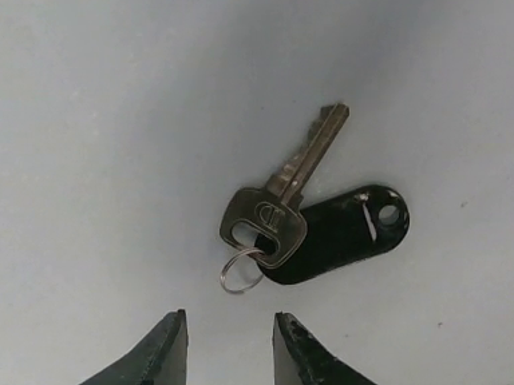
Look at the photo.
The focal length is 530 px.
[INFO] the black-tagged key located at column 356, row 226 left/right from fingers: 3.9 cm to the right
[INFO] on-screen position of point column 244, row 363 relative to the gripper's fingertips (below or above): below
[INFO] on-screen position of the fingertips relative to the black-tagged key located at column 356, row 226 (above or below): below
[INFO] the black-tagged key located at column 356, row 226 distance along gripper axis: 3.1 cm
